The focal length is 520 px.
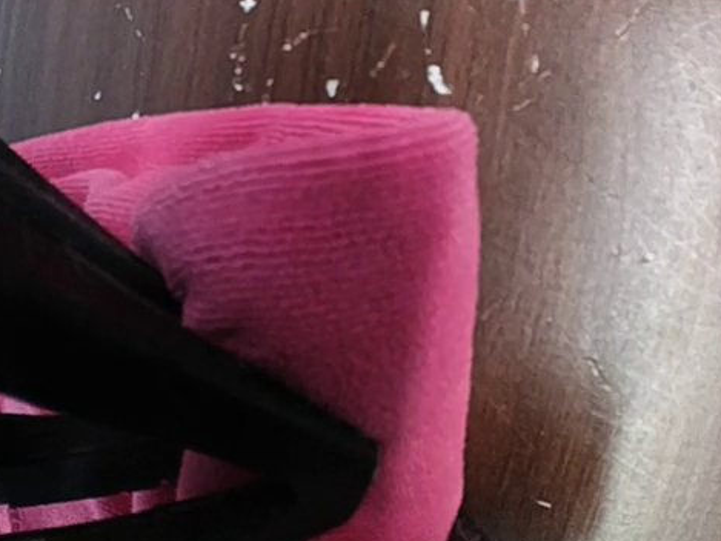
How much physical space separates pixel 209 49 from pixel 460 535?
11.1cm

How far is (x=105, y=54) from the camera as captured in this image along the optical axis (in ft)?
0.375

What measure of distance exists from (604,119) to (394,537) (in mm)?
80

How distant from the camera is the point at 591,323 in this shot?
91 millimetres

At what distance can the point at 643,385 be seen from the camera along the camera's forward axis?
89mm

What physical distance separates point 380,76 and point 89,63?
3.12 inches

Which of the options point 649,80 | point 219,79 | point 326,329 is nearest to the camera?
point 326,329

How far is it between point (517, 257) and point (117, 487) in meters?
0.083

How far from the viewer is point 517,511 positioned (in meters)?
0.099

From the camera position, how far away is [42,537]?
0.167ft

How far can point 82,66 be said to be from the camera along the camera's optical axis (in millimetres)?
117

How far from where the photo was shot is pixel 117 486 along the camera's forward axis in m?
0.077

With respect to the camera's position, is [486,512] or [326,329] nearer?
[326,329]

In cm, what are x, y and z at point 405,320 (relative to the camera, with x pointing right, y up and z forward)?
(0.5, -0.6, 6.3)

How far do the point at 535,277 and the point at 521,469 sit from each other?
0.040 m

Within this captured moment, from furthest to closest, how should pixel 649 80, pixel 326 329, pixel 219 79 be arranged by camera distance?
1. pixel 219 79
2. pixel 649 80
3. pixel 326 329

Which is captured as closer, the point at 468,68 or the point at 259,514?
the point at 259,514

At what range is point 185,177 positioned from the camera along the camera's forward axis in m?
0.057

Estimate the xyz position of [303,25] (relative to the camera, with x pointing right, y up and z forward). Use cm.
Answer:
(-1.1, 5.1, 9.9)

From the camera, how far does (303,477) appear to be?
0.205 ft

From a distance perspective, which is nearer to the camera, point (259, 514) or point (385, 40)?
point (259, 514)

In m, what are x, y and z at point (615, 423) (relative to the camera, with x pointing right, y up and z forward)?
(0.051, -0.030, 0.091)

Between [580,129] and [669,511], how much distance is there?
81 mm
